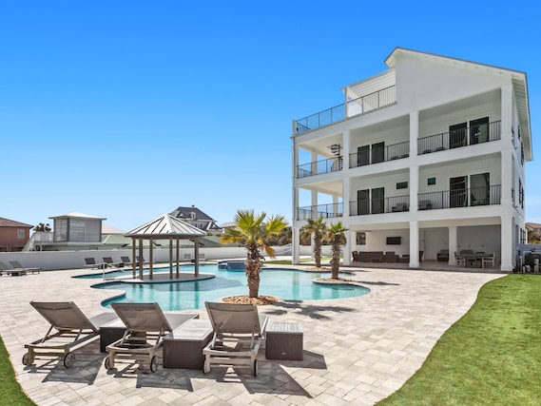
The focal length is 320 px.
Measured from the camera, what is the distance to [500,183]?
1895 cm

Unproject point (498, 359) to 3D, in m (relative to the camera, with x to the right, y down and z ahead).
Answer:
(3.32, 2.29, 4.82)

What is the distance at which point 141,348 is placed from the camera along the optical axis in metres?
4.63

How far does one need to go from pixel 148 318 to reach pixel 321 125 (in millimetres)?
21914

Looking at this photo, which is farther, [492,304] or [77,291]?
[77,291]

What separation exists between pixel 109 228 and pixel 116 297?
3318cm

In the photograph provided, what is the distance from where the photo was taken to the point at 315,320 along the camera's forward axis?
7.26 metres

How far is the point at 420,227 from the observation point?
23.3 meters

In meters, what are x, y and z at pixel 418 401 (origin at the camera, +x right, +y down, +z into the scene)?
(1.62, 2.18, 3.59)

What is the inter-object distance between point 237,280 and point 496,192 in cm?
1568

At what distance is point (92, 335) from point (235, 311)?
8.36 ft

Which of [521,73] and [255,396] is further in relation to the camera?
[521,73]

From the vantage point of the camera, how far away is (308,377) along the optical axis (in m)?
4.22

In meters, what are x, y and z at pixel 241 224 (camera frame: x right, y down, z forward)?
(-0.89, 0.65, 9.54)

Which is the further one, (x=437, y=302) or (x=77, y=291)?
(x=77, y=291)

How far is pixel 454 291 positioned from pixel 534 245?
11.5m

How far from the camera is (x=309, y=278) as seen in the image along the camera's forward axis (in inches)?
677

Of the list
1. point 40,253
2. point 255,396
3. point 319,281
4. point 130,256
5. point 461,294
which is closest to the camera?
point 255,396

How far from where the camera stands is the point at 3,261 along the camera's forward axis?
63.0ft

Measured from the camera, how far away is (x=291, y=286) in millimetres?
14323

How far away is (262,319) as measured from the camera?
19.4ft

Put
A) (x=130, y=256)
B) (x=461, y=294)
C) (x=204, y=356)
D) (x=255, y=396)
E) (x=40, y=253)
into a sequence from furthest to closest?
(x=130, y=256) → (x=40, y=253) → (x=461, y=294) → (x=204, y=356) → (x=255, y=396)

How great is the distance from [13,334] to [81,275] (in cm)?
1271
